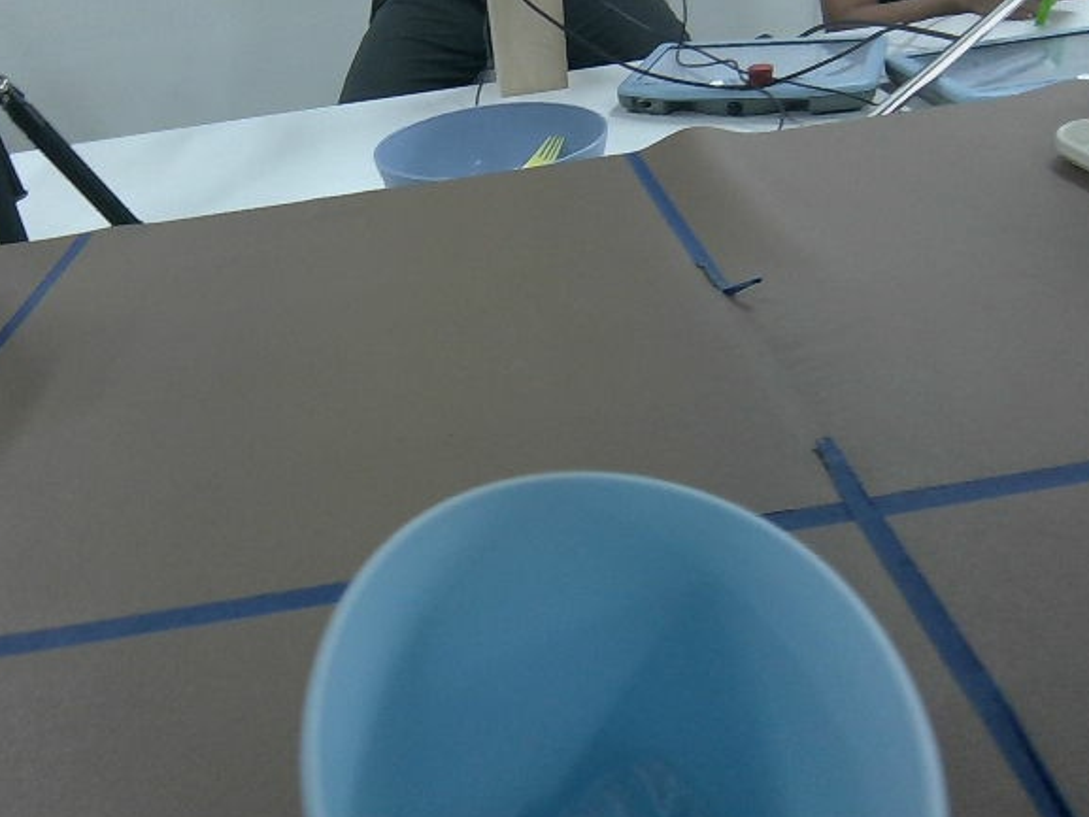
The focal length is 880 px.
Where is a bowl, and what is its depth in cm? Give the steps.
Pixel: (482, 138)
Endpoints: (374, 157), (605, 121)
Size in pixels = √((605 − 374)² + (157 − 121)²) = 234 px
Real size ≈ 19.7 cm
Depth = focal length × real size / size in pixels = 880 × 19.7 / 234 = 74.1 cm
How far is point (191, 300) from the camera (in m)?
0.520
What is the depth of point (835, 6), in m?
1.498
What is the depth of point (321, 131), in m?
1.153
